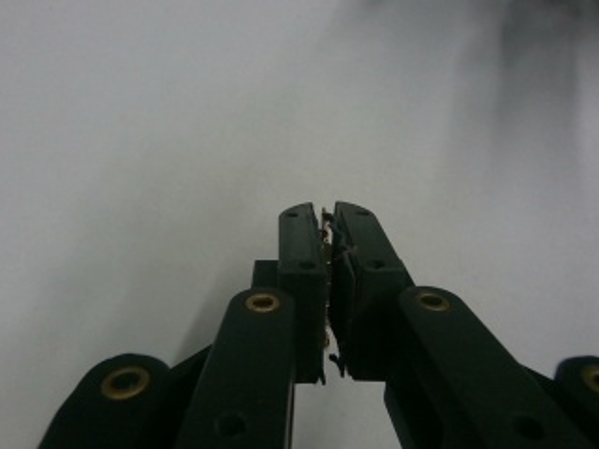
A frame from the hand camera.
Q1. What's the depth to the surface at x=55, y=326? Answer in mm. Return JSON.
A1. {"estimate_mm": 124}

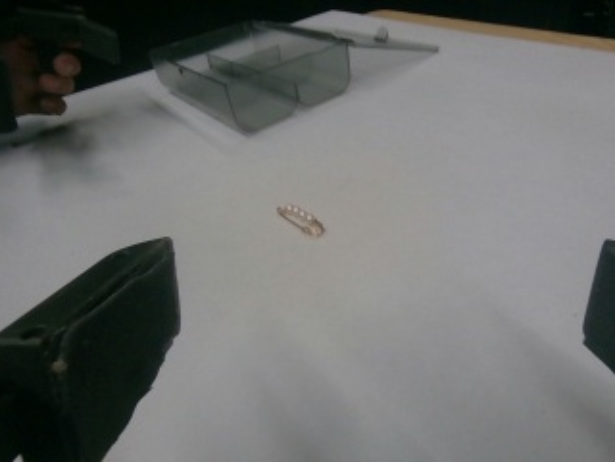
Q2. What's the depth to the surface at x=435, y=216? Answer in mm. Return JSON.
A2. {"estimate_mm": 232}

